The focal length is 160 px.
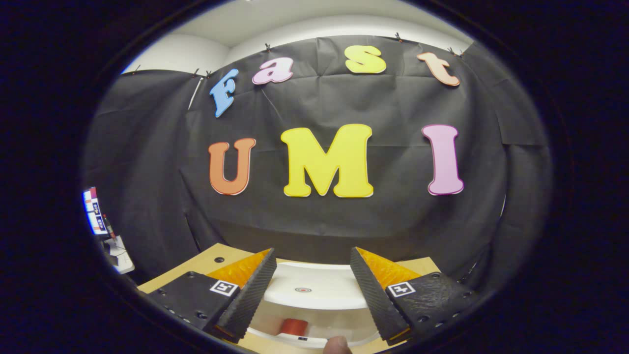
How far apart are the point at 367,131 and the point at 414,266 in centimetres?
70.6

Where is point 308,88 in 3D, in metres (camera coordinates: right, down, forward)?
(-0.032, -0.468, 0.581)

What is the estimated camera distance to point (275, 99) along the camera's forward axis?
61.6cm

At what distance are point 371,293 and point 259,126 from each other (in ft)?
2.45

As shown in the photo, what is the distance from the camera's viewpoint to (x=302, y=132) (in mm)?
596

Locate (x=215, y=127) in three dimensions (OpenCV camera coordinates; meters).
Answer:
(-0.567, -0.346, 0.707)

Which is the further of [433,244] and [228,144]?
[228,144]

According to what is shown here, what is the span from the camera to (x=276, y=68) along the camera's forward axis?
0.60 m

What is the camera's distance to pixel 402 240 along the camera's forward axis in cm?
53.7

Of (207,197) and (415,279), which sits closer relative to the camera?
(415,279)

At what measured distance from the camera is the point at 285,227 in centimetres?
65.4

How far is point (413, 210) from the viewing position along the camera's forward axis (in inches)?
19.99

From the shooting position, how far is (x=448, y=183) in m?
0.44

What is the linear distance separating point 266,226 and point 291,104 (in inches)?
24.87

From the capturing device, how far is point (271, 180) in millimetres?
653

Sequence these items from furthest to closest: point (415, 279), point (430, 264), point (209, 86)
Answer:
1. point (209, 86)
2. point (430, 264)
3. point (415, 279)

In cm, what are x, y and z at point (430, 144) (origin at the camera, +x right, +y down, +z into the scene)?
(43.3, -16.0, 46.4)

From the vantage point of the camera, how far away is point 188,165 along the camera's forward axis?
2.406 ft

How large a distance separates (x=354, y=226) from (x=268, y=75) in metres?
0.92

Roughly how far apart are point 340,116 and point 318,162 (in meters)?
0.22

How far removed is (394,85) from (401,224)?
655 mm

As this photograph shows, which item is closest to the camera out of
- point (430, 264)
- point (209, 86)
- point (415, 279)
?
point (415, 279)
